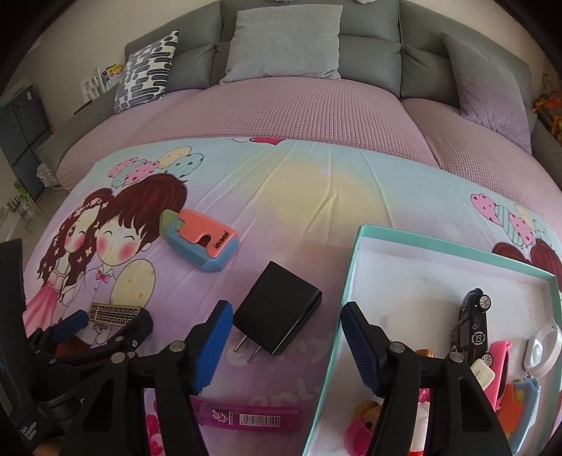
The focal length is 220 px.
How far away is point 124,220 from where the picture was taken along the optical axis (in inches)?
8.52

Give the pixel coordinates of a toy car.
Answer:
[472, 322]

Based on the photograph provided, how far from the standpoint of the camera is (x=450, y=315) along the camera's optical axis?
0.435 ft

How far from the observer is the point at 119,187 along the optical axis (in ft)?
0.836

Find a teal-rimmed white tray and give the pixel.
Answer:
(355, 277)

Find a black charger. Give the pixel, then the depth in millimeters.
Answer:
(278,312), 131 millimeters

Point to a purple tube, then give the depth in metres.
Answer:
[253,416], 0.107 metres

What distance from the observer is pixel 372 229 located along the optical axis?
0.500 ft

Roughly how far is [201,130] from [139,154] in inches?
5.22

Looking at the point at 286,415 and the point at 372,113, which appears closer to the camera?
the point at 286,415

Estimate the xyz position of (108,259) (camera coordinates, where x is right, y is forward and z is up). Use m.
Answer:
(-0.206, 0.190, -0.014)

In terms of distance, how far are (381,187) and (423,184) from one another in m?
0.066

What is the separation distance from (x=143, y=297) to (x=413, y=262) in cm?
24.4

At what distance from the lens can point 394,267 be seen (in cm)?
16.2

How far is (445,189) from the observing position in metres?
0.214

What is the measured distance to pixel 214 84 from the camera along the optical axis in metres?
0.726

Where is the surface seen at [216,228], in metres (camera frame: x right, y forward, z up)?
(-0.058, 0.176, 0.017)

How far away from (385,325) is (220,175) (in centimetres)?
23.3

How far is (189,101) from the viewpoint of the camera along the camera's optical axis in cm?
49.9

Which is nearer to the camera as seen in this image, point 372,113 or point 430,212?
point 430,212

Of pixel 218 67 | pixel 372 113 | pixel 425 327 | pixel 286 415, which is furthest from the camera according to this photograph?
pixel 218 67
